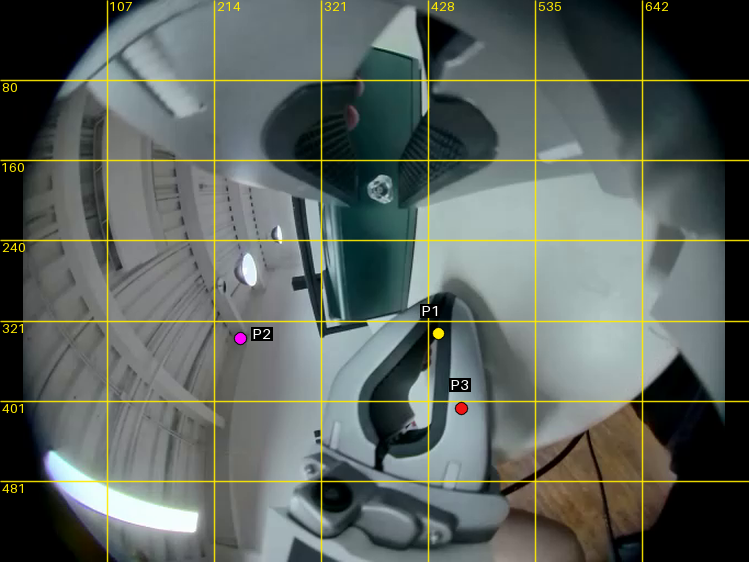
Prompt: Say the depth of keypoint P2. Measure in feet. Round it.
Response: 8 feet

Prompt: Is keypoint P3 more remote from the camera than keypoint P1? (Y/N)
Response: N

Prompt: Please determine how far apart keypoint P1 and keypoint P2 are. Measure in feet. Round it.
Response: 11 feet

